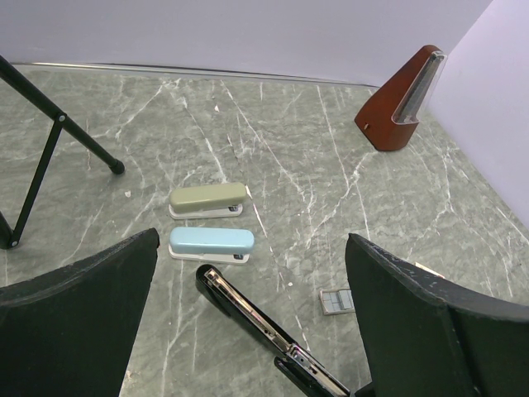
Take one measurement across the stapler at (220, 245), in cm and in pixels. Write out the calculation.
Physical size ≈ 10.1 cm
Opposite edges: (170, 242), (252, 247)
Size in pixels = √((252 − 170)² + (247 − 242)²) = 82 px
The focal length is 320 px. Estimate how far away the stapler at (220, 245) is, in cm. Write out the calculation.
Distance = focal length × physical size ÷ size in pixels = 320 × 10.1 ÷ 82 = 39.4 cm
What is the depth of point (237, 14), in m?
0.613
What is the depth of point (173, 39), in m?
0.616
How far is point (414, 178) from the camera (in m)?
0.674
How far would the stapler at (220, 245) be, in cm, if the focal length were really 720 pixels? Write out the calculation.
Distance = focal length × physical size ÷ size in pixels = 720 × 10.1 ÷ 82 = 88.7 cm
